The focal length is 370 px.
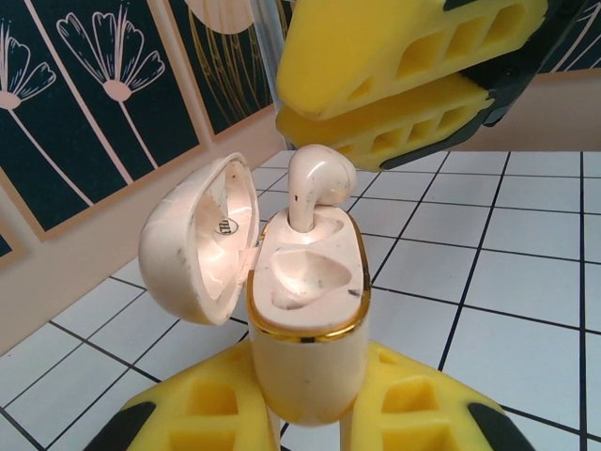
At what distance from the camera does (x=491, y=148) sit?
0.709m

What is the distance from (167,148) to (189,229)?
0.633 m

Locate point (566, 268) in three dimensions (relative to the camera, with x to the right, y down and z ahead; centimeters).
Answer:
(28.2, 4.3, 38.7)

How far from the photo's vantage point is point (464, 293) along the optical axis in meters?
0.391

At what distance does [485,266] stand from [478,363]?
134 millimetres

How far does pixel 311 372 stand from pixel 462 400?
29mm

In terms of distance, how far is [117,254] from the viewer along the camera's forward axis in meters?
0.595

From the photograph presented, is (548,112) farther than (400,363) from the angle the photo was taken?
Yes

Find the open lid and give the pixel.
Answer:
(197,240)

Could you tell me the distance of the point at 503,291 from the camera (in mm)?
379

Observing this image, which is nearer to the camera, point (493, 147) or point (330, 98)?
point (330, 98)

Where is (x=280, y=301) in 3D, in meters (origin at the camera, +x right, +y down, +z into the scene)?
(-0.003, 0.013, 0.066)

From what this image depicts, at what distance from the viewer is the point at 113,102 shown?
1.848ft

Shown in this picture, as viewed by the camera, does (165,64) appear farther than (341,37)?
Yes

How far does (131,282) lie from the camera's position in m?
0.556

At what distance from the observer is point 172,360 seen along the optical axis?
0.403m

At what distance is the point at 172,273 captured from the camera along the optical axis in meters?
0.070

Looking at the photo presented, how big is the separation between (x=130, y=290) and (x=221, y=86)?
43.3 cm
